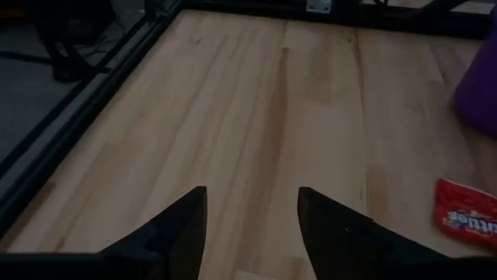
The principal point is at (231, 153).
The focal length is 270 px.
Q: Output the position of the red candy packet minus the position of the fingertips, along camera axes x forward, y right, z up, in inches.
A: (7.4, 9.9, -1.5)
